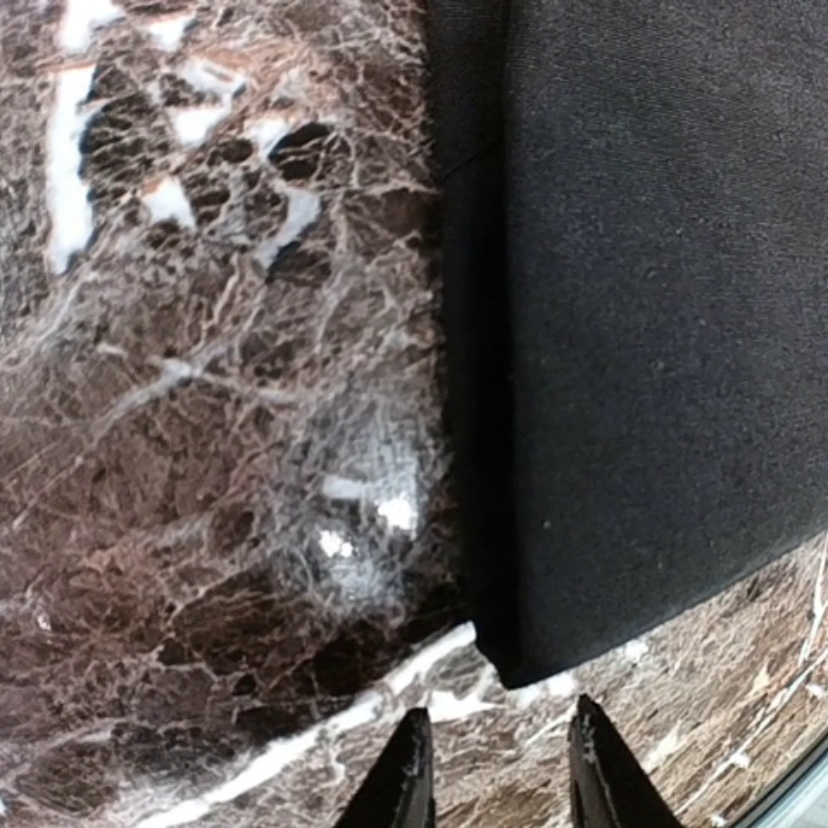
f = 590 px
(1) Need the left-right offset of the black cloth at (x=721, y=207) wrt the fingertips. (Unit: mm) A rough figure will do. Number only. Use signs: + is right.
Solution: 41
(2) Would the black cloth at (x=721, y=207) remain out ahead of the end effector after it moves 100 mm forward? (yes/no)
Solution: no
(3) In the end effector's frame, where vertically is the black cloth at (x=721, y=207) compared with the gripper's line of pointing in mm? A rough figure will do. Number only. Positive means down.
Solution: -82
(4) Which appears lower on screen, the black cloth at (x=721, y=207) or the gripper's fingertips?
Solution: the gripper's fingertips
